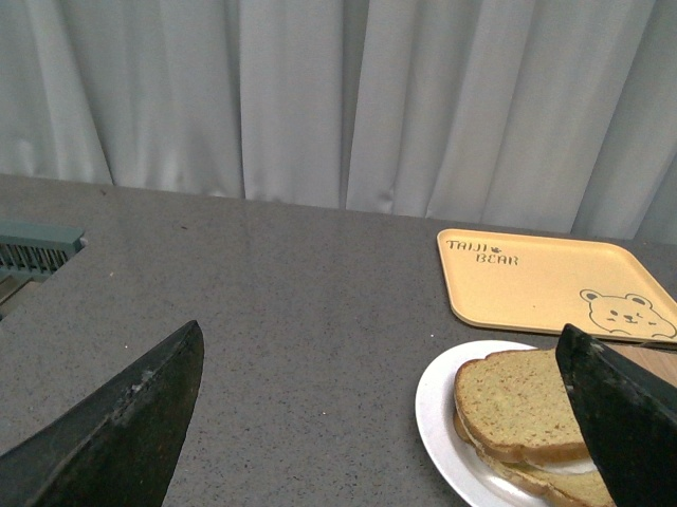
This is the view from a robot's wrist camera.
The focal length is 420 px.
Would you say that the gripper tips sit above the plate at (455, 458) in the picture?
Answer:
yes
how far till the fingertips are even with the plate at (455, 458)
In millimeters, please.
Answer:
139 mm
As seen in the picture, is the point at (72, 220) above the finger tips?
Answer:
yes
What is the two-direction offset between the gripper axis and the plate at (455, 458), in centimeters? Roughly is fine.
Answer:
9 cm to the right, 25 cm down
